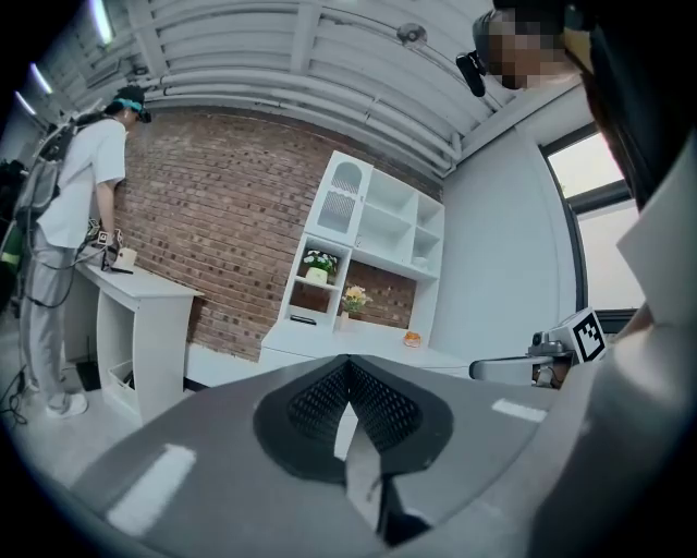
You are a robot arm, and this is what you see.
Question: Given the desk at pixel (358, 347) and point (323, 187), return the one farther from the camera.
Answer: Point (323, 187)

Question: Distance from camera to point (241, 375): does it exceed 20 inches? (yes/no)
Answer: Yes

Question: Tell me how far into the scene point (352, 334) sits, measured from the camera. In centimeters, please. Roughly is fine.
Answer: 97 centimeters

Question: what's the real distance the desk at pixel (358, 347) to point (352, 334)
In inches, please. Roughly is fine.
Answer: 10 inches

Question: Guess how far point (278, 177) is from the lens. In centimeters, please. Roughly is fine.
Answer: 116 centimeters

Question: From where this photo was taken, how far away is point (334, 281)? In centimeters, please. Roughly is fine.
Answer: 104 centimeters

